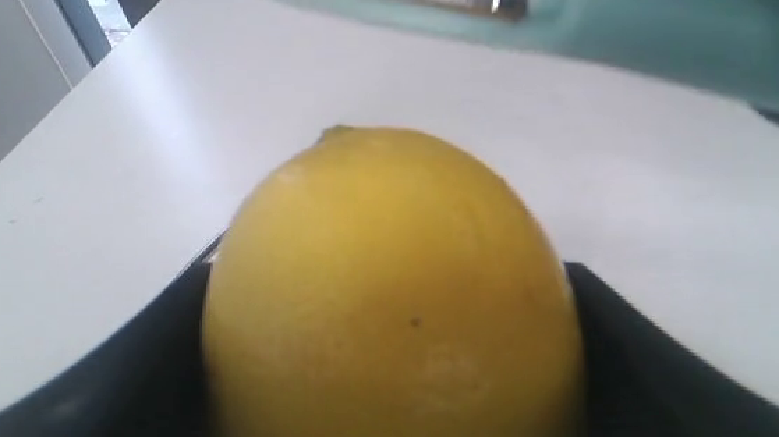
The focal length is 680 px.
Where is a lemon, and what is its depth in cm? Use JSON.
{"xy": [395, 340], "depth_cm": 8.2}
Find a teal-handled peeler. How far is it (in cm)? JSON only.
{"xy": [747, 43], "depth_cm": 13.1}
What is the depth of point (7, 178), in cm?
62.1
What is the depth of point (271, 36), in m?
0.704
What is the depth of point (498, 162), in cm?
50.4
